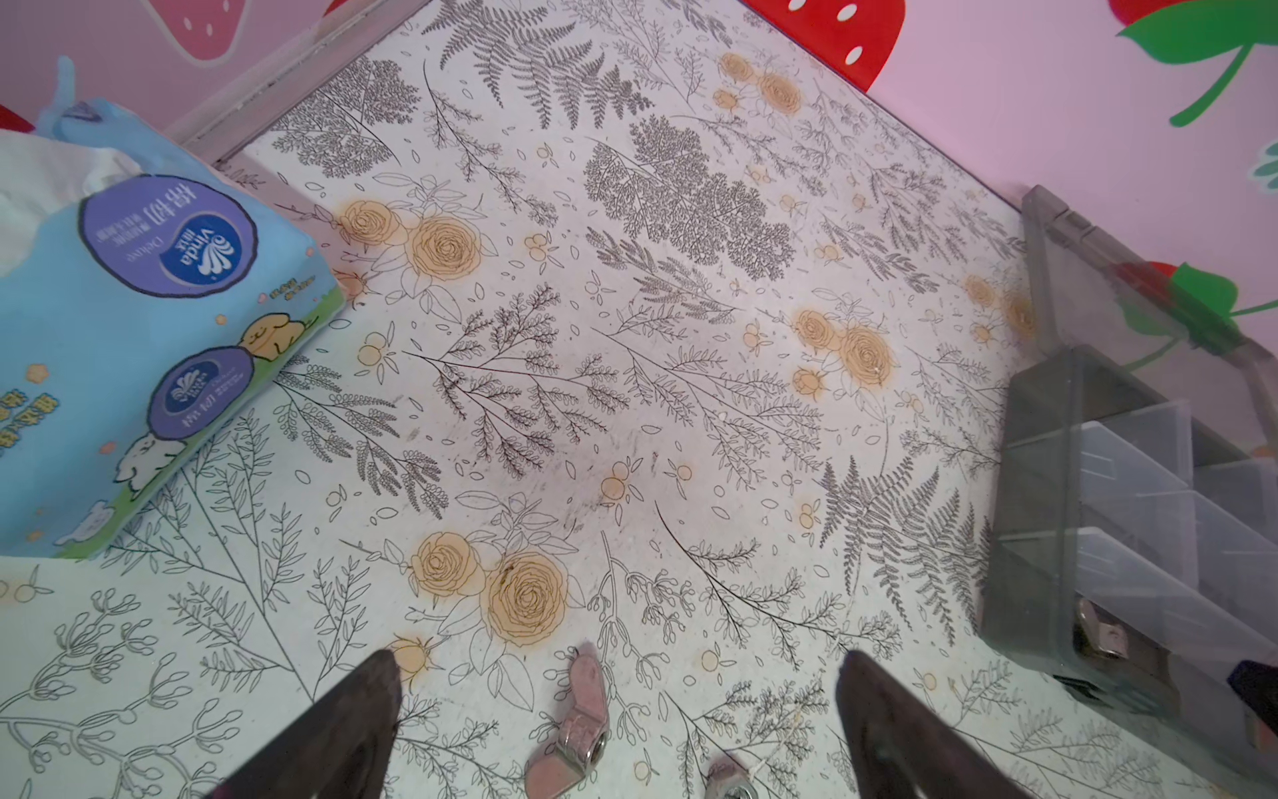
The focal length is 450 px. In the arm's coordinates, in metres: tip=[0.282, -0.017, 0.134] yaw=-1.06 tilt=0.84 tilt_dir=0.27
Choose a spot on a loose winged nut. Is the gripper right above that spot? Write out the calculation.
Loose winged nut: pixel (577, 727)
Where the gripper would land: (545, 630)
Offset right in the picture: about 0.014 m
Offset up in the picture: about -0.036 m
Picture right, in the arm's axes = (cos(yaw), sin(yaw)) = (cos(-1.06), sin(-1.06)) = (0.489, -0.872)
Picture up, in the arm's axes = (-sin(yaw), cos(yaw)) = (0.872, 0.489)
Move = offset right * picture right + offset up * picture up = 0.014 * (0.489, -0.872) + (-0.036) * (0.872, 0.489) = (-0.025, -0.030) m
New position = tip + move = (0.282, -0.017) + (-0.025, -0.030) = (0.257, -0.047) m
Length of the move = sqrt((-0.025)^2 + (-0.030)^2) = 0.039 m
Lined up (within 0.02 m)? 0.039 >= 0.02, so no
